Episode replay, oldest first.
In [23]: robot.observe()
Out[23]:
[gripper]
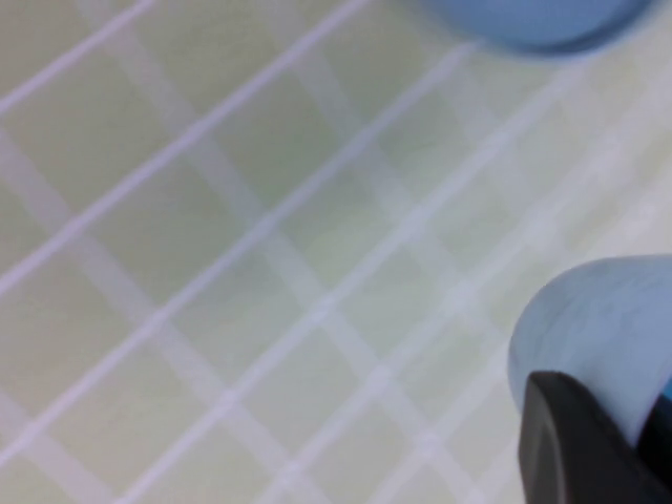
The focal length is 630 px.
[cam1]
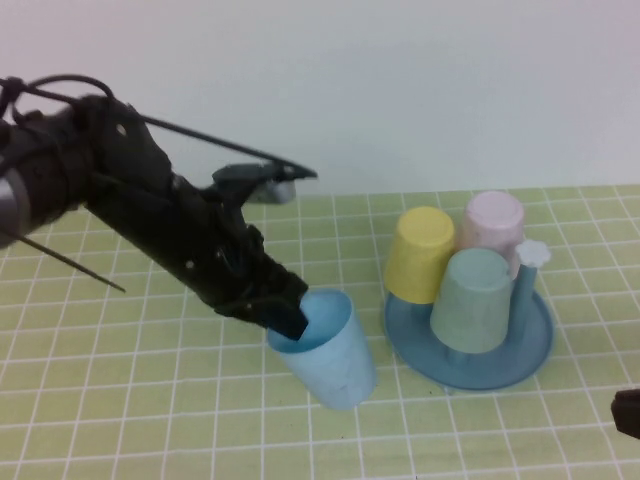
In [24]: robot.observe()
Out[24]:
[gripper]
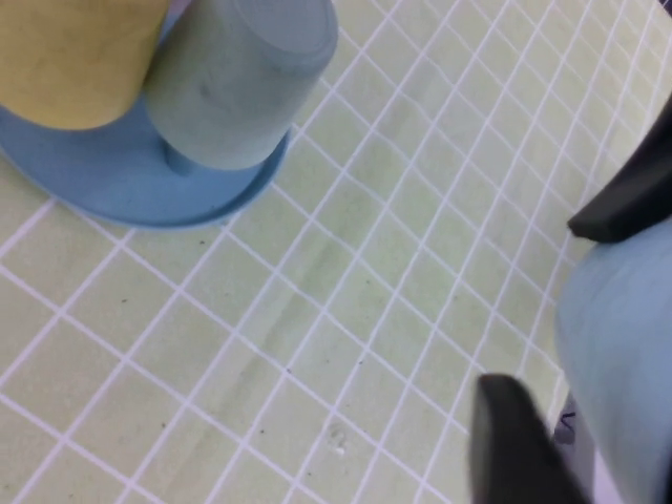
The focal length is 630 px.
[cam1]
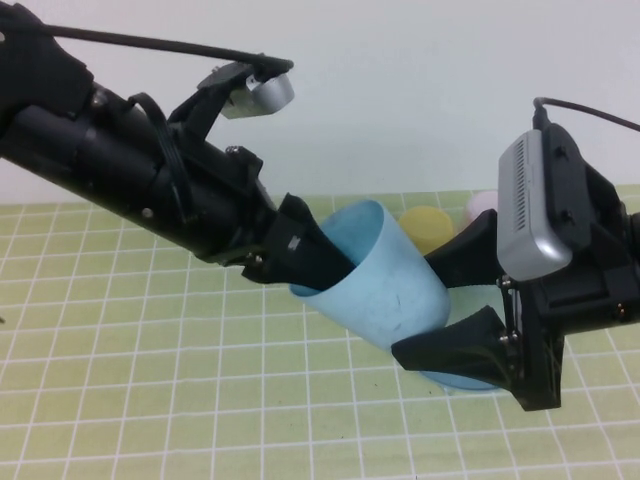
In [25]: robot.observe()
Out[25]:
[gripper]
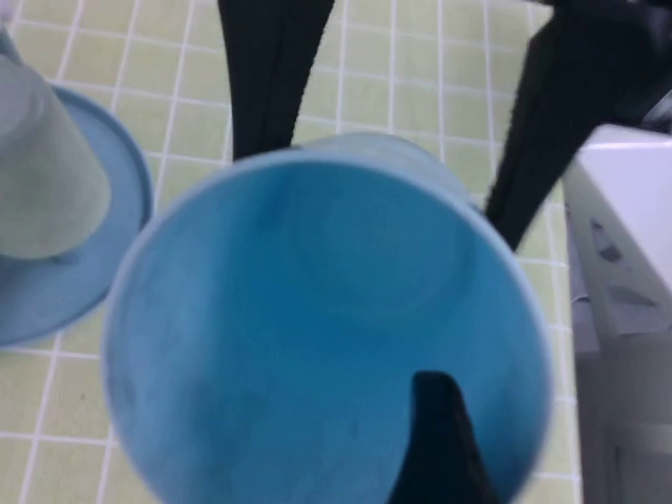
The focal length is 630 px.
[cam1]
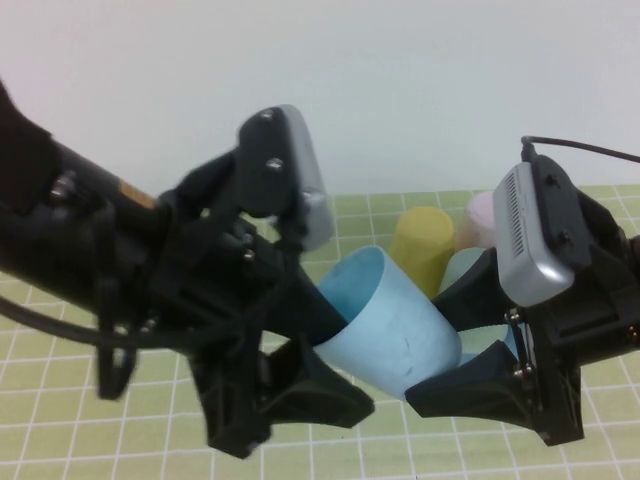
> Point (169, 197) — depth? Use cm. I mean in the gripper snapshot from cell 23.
25.3
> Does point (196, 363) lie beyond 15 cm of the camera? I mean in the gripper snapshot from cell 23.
Yep.
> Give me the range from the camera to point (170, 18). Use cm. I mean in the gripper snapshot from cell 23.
24.9
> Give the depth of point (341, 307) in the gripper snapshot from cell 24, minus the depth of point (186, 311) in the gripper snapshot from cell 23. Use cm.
16.1
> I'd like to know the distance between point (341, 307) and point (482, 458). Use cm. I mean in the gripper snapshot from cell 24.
33.9
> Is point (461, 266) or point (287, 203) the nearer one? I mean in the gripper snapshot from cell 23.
point (287, 203)
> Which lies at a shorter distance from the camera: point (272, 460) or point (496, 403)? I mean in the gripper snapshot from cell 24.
point (496, 403)
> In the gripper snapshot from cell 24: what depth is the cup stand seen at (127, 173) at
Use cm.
35.7
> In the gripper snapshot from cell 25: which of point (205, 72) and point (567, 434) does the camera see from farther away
point (205, 72)
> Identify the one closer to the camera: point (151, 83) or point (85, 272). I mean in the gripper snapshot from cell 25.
point (85, 272)
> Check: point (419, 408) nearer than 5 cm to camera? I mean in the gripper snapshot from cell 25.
Nope.
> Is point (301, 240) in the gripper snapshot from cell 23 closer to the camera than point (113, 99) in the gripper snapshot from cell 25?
Yep.
